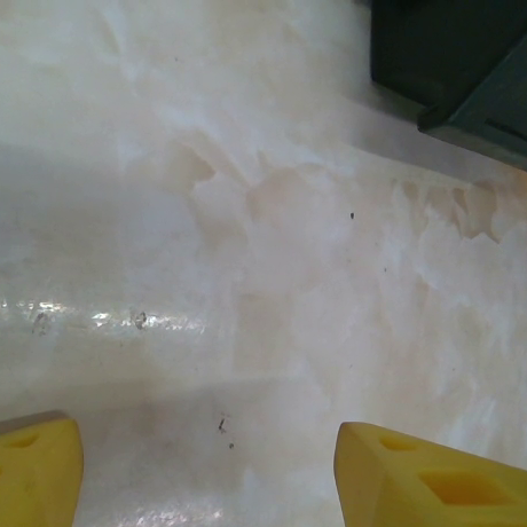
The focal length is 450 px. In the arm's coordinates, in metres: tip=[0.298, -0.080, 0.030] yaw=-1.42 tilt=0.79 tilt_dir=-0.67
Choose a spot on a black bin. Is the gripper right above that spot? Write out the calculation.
Black bin: pixel (464, 59)
Where the gripper would land: (164, 424)
Error right in the picture ≈ 0.071 m
Error up in the picture ≈ 0.097 m
Picture right, in the arm's axes = (cos(yaw), sin(yaw)) = (cos(-1.42), sin(-1.42)) = (0.150, -0.989)
Picture up, in the arm's axes = (-sin(yaw), cos(yaw)) = (0.989, 0.150)
Move = error right × picture right + error up × picture up = 0.071 × (0.150, -0.989) + 0.097 × (0.989, 0.150) = (0.107, -0.056) m
New position = tip + move = (0.298, -0.080) + (0.107, -0.056) = (0.405, -0.136) m
Distance to move = √(0.107² + (-0.056)²) = 0.121 m
Lined up (within 0.02 m)? 0.121 ≥ 0.02, so no
